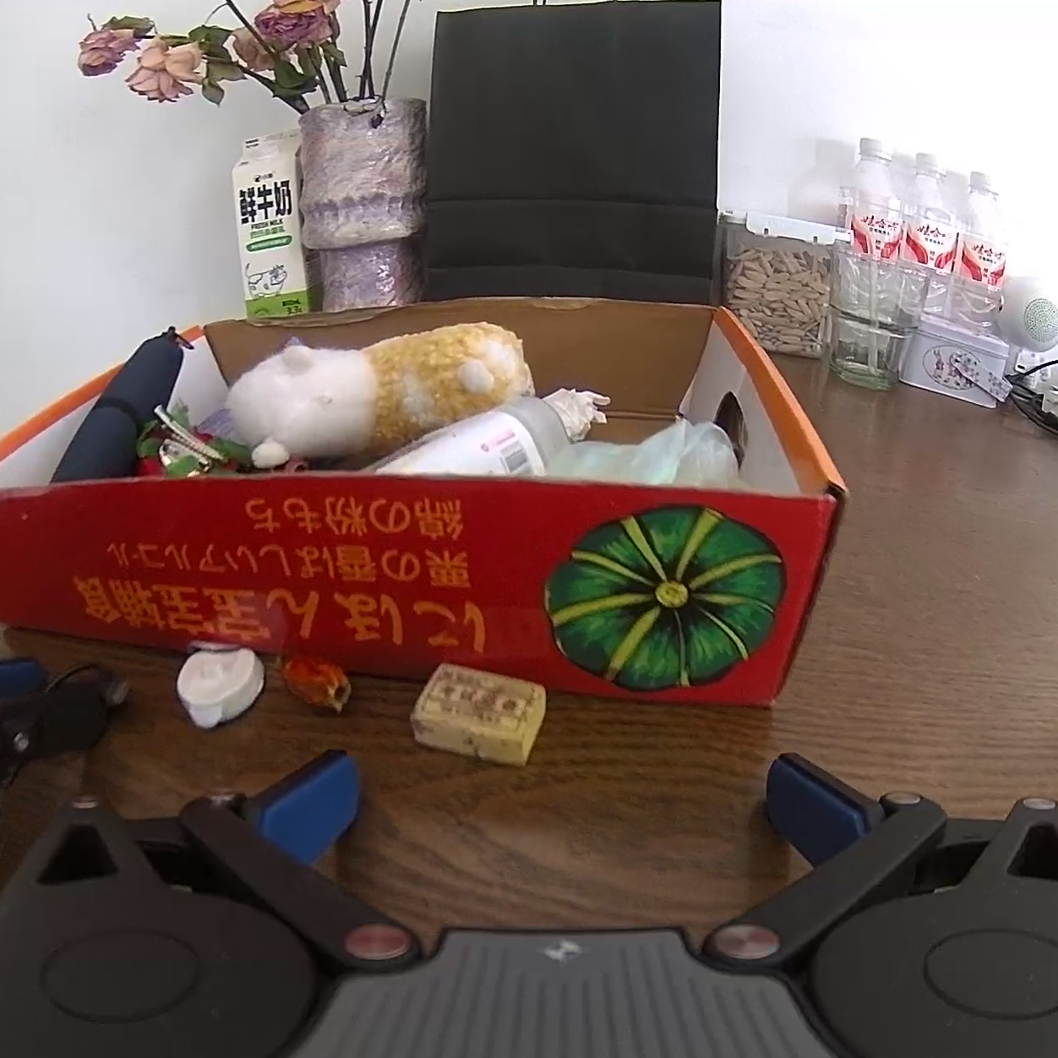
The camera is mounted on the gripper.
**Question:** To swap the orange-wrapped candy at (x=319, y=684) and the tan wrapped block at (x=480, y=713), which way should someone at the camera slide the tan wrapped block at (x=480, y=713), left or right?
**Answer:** left

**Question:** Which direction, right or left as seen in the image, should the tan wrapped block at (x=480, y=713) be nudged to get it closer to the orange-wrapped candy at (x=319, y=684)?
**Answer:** left

